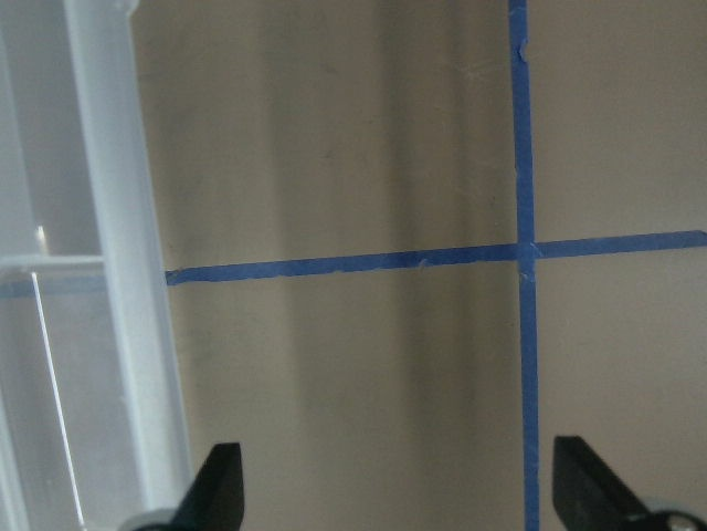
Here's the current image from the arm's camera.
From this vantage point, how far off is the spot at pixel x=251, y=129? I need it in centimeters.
about 30.3 centimetres
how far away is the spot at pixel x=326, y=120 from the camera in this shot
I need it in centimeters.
about 30.0 centimetres
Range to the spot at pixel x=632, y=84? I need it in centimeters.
about 28.9 centimetres
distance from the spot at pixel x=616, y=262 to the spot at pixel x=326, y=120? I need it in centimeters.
about 19.3 centimetres
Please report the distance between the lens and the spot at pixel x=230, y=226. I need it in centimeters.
about 31.4 centimetres
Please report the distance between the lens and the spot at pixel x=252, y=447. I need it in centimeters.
about 34.1 centimetres
